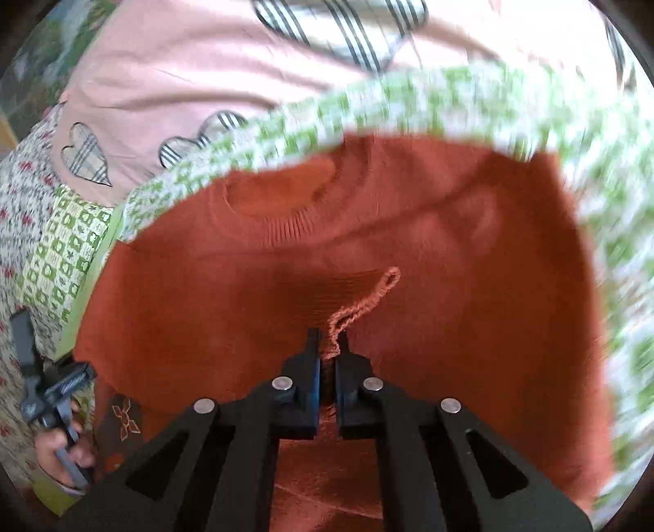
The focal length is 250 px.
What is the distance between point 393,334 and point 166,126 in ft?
1.454

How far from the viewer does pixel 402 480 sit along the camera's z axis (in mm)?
40

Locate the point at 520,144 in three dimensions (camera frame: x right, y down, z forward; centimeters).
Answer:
(14.9, -9.7, 13.0)

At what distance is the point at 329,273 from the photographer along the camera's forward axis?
0.159m

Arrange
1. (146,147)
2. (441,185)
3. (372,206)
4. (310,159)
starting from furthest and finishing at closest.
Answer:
1. (146,147)
2. (310,159)
3. (372,206)
4. (441,185)

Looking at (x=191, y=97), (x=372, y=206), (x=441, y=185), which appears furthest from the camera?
(x=191, y=97)

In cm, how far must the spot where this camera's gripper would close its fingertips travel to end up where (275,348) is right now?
3.9

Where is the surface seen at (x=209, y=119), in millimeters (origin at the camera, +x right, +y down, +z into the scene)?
(-178, -234, 307)

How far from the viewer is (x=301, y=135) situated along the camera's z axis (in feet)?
0.814

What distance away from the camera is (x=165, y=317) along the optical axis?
0.199 meters

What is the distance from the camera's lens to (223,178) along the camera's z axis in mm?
248

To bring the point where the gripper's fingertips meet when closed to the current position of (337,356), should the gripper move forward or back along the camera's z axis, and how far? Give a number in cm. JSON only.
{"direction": "back", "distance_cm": 3.3}

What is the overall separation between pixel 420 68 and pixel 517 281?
29.1 cm

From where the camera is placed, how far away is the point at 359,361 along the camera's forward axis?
0.091 m

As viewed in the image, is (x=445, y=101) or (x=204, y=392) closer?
(x=204, y=392)

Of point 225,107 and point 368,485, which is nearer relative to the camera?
point 368,485

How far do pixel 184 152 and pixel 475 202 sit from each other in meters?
0.437

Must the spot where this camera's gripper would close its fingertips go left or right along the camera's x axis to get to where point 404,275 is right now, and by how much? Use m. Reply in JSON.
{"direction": "right", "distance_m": 0.043}

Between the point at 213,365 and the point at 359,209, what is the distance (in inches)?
5.96

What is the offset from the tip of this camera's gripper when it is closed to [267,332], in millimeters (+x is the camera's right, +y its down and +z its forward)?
(-38, 3, 27)

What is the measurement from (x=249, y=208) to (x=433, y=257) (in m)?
0.157

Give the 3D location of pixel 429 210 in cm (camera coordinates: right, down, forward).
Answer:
(6.5, -3.8, 14.5)

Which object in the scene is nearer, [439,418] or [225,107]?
[439,418]

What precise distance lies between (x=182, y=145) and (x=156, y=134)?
0.185 ft

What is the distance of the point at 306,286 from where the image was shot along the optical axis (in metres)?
0.160

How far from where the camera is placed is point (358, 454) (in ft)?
0.324

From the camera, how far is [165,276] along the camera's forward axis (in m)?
0.225
